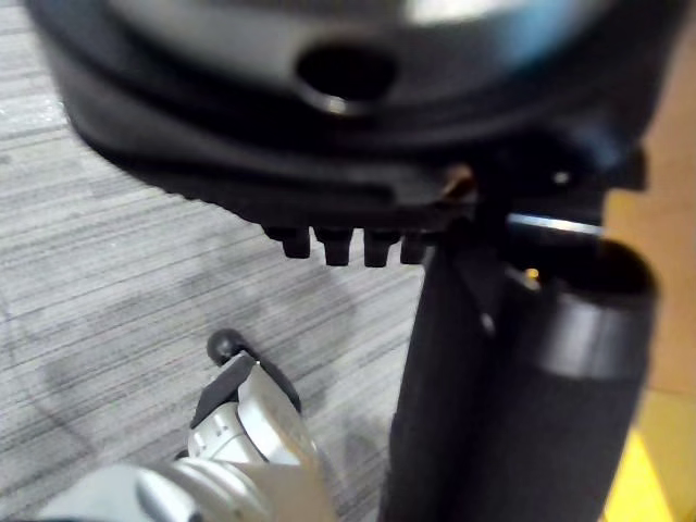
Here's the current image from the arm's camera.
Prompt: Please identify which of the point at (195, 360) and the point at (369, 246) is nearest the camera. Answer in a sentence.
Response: In the depth comparison of the point at (195, 360) and the point at (369, 246), the closer one is the point at (369, 246).

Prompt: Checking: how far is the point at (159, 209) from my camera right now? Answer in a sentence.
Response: Seen from the camera, the point at (159, 209) lies at a depth of 22 inches.

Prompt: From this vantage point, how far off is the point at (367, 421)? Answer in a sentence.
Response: Along the camera's viewing axis, the point at (367, 421) is 25 inches out.

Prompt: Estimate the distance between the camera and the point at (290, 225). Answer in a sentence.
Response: From where the picture was taken, the point at (290, 225) is about 3 inches away.

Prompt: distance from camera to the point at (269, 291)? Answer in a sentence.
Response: The point at (269, 291) is at a depth of 23 inches.

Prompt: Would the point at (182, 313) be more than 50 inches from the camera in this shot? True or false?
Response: False.

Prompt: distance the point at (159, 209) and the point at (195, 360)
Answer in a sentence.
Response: Taking depth into account, the point at (159, 209) and the point at (195, 360) are 10 inches apart.

